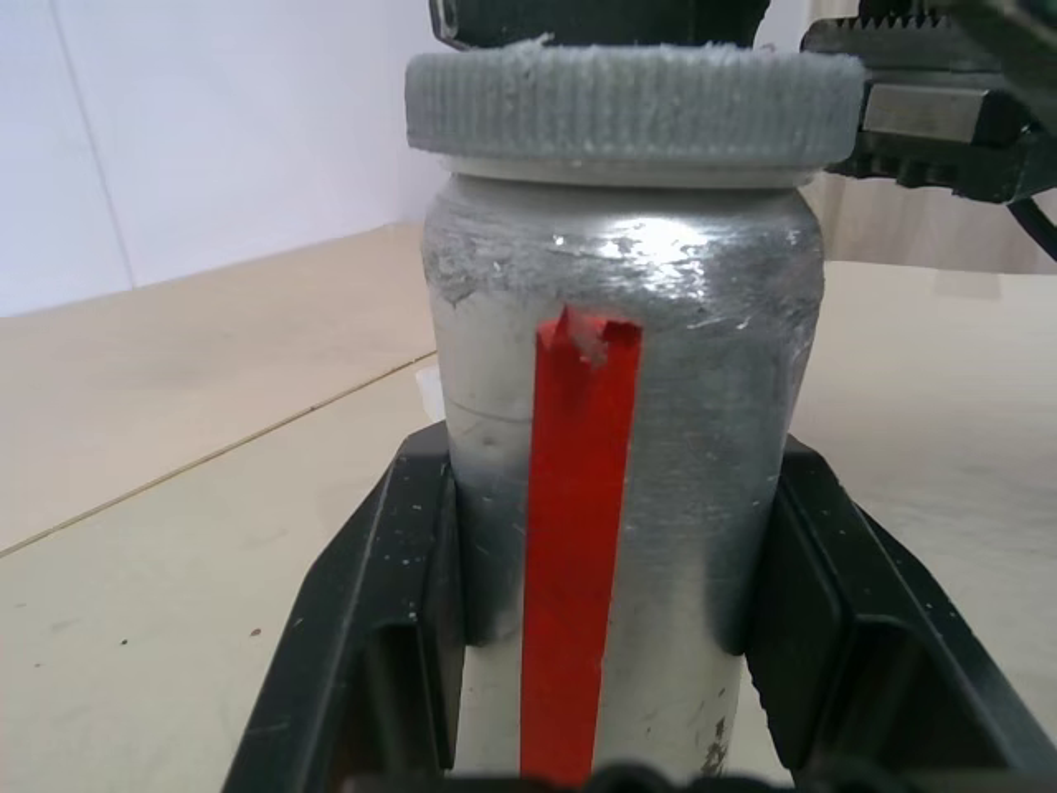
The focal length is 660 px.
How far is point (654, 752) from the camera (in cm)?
7.9
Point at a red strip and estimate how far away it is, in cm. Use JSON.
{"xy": [588, 512], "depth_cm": 6.2}
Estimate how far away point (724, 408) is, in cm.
6.2
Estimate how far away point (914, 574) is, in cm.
6.3
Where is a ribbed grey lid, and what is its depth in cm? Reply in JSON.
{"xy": [696, 106], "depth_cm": 5.5}
